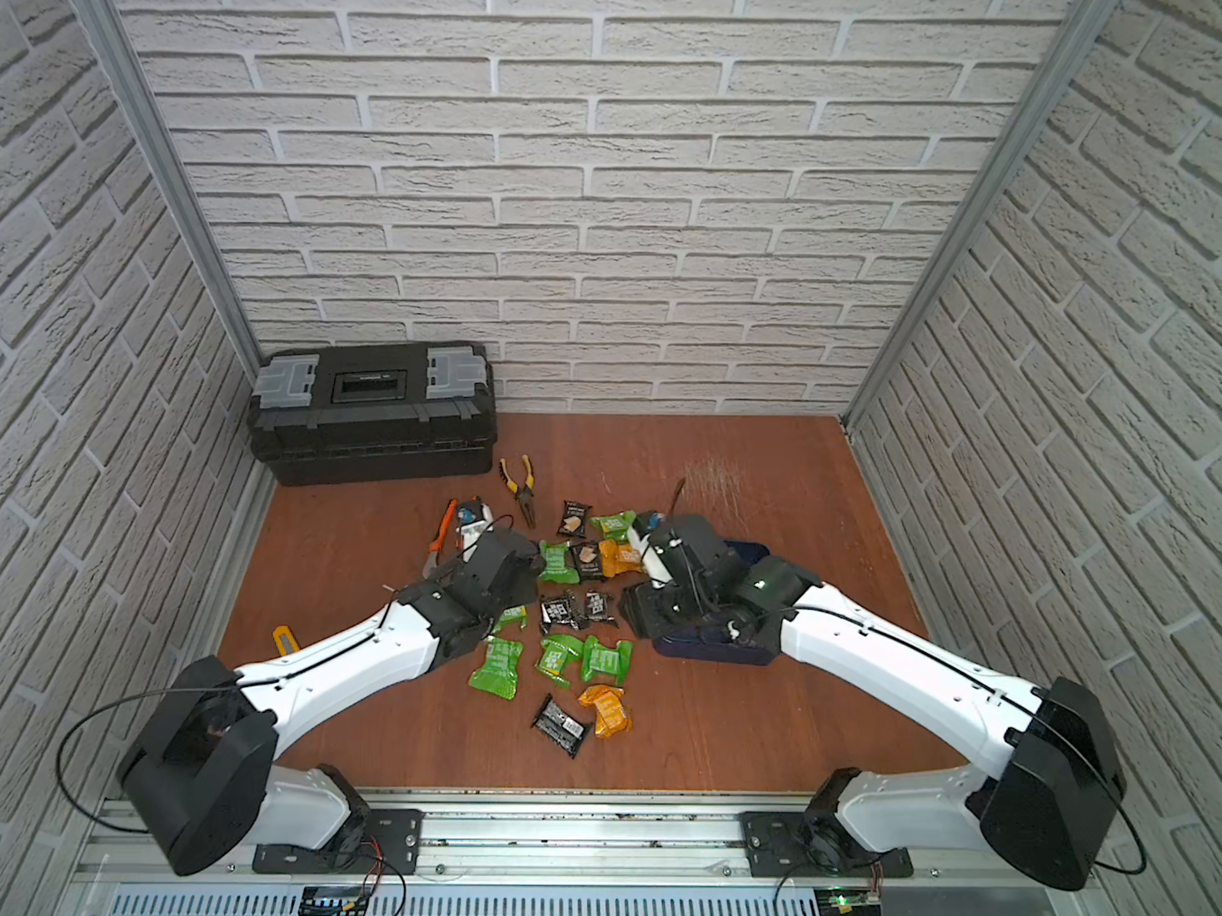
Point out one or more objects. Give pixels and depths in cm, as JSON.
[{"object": "orange cookie packet", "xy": [609, 704], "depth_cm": 85.5}, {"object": "black silver cookie packet", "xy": [551, 613], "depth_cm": 93.6}, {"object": "black plastic toolbox", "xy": [356, 412], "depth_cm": 99.4}, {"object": "yellow handled pliers", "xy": [531, 477], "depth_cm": 111.6}]
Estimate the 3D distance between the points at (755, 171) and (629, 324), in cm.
31.9
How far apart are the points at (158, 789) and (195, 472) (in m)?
0.65
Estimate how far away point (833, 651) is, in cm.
51.6
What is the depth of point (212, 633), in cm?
96.2
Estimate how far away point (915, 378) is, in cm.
108.3
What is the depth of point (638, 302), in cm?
107.3
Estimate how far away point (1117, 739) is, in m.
0.70
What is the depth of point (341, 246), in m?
0.99
